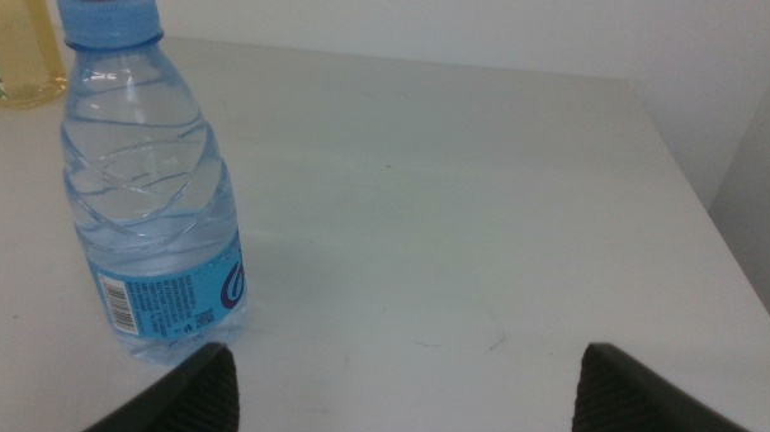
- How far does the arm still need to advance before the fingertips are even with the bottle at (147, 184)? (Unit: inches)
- 4.3 inches
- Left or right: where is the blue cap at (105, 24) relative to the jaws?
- left
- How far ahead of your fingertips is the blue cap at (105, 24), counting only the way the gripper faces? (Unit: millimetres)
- 96 millimetres
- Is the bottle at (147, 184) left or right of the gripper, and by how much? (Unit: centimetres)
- left by 9.5 centimetres
